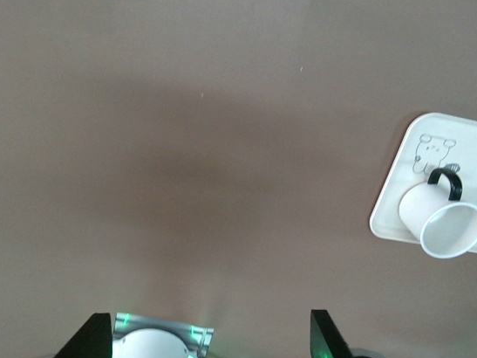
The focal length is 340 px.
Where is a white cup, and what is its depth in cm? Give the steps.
Pixel: (447, 226)
Edge pixels: (419, 184), (468, 250)
Span in the image = sqrt((468 - 419)**2 + (250 - 184)**2) = 82 px
Physical span ~ 11.9 cm
Distance from the camera = focal length * physical span / span in the image = 340 * 11.9 / 82 = 49.3 cm
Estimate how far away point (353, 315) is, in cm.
66.5
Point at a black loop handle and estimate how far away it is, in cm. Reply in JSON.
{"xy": [455, 192], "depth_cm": 47.1}
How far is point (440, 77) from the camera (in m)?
0.474
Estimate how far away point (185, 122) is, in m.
0.488
